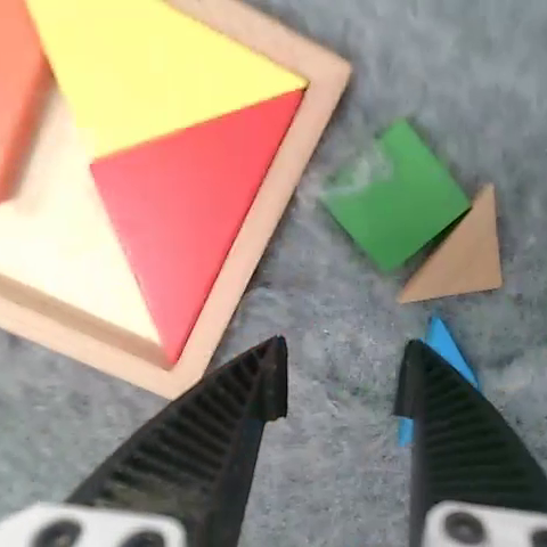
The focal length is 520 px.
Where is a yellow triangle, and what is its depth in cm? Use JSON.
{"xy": [143, 71], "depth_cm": 15.2}
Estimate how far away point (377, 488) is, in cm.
19.6
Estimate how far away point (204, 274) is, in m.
0.164
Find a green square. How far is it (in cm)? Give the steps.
Location: (396, 196)
Edge pixels: (350, 234), (438, 160)
Size in pixels = sqrt((438 - 350)^2 + (234 - 160)^2) = 115 px
Physical size ≈ 3.6 cm
Depth = focal length * physical size / size in pixels = 520 * 3.6 / 115 = 16.3 cm
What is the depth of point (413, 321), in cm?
18.1
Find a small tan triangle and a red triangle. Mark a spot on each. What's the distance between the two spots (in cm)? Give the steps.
Small tan triangle: at (464, 264), depth ≈ 17.2 cm
Red triangle: at (178, 193), depth ≈ 15.8 cm
Difference across the image ≈ 9.4 cm
Depth difference = 17.2 - 15.8 = 1.4 cm
Straight-line distance = sqrt(difference across the image^2 + depth difference^2) = sqrt(9.4^2 + 1.4^2) = 9.5 cm
